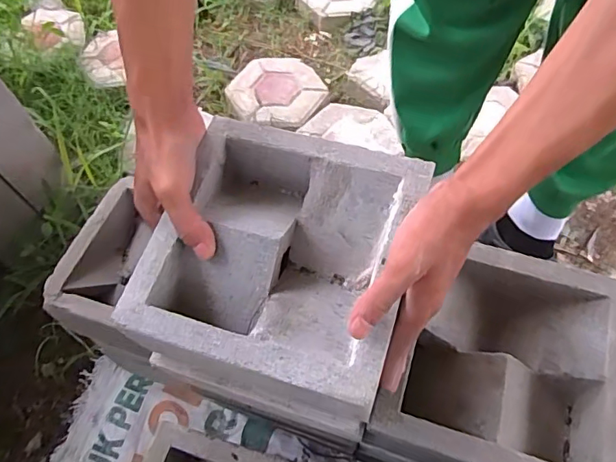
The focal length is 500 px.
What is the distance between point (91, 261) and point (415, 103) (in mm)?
464

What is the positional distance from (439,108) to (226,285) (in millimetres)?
405

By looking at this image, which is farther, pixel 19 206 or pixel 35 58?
pixel 35 58

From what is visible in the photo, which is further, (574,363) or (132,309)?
(574,363)

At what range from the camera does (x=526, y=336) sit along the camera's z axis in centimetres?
46.9

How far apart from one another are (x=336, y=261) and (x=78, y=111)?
75.7cm

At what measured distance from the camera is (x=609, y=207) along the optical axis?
90.9 cm

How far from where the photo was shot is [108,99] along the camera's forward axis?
104.6cm

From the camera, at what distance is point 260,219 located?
411mm

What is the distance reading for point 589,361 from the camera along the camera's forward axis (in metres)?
0.431

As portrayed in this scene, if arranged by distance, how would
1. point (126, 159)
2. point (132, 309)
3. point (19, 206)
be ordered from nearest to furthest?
point (132, 309) < point (19, 206) < point (126, 159)

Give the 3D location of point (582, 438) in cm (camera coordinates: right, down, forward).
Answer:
(23.7, 17.8, 42.7)

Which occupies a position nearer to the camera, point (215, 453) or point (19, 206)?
point (215, 453)

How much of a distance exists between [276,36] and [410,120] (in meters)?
0.646

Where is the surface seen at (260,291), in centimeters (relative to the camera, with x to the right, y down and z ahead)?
(-3.8, 4.9, 40.1)

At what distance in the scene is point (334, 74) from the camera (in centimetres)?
113.9

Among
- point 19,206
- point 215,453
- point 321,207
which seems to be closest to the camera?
point 321,207

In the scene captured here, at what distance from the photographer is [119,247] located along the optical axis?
648 millimetres

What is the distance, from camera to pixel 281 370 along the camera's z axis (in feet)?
1.110

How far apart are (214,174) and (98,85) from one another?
2.564 ft

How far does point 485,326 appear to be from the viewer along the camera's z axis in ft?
1.584

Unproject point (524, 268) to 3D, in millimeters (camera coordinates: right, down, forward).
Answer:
(208, 36, 475)

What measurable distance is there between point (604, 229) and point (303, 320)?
75.4cm
